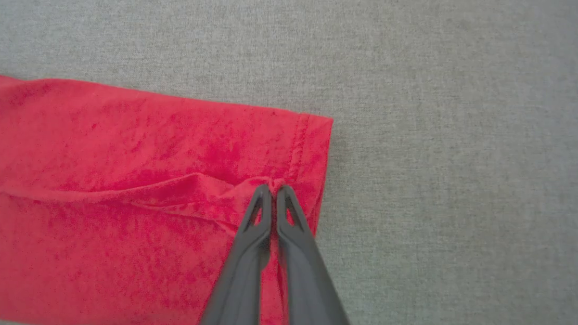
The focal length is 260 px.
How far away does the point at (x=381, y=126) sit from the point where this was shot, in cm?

Around 15.2 cm.

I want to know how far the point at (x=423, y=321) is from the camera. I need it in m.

Roughly 0.134 m from the viewpoint.

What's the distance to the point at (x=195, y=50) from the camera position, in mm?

It's 161 mm away.

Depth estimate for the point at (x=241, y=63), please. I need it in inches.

Maybe 6.3 in.

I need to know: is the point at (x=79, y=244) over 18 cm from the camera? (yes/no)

No

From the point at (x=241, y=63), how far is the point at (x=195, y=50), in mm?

Looks like 32 mm.

